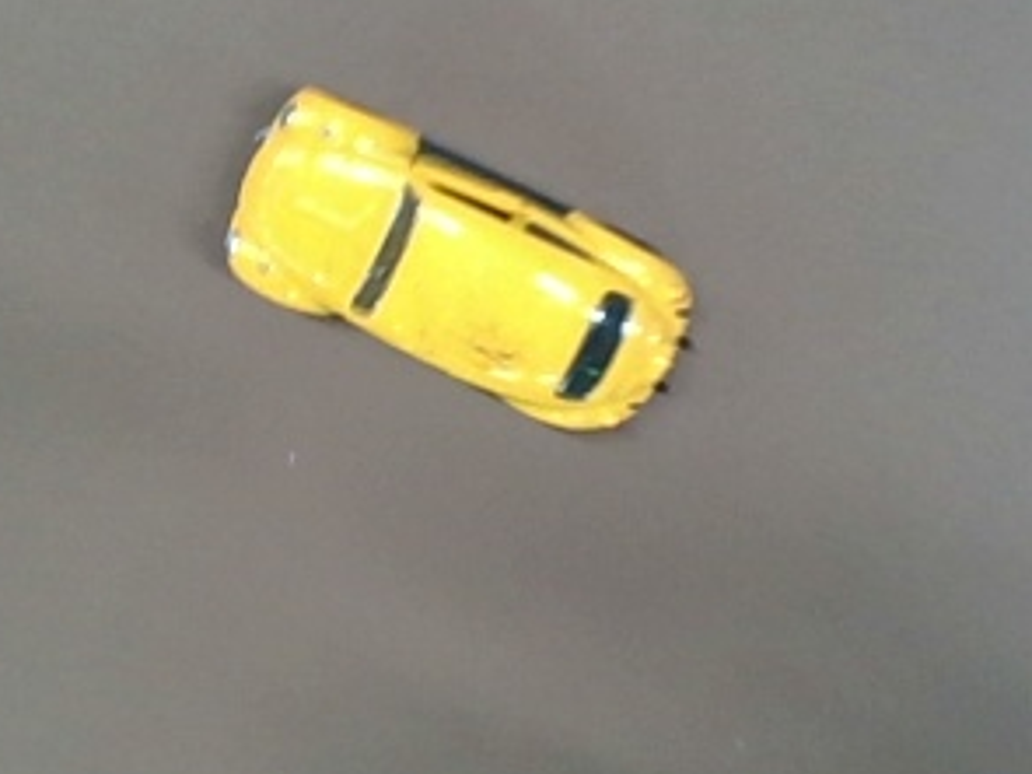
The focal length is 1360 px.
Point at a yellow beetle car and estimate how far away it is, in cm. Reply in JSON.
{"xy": [369, 225], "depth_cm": 29.1}
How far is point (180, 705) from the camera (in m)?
0.346
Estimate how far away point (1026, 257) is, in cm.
31.3
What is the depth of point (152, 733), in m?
0.348
